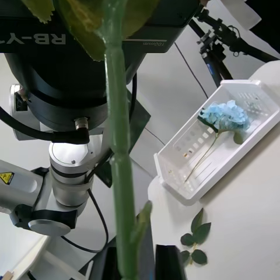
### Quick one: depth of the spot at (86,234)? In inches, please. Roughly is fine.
111 inches

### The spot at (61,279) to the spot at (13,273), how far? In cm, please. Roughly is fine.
62 centimetres

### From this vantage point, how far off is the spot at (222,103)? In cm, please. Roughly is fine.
80 centimetres

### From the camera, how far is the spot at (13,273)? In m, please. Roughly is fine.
2.76 metres

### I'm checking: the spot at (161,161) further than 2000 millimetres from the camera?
no

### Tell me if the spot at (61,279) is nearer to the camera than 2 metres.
no

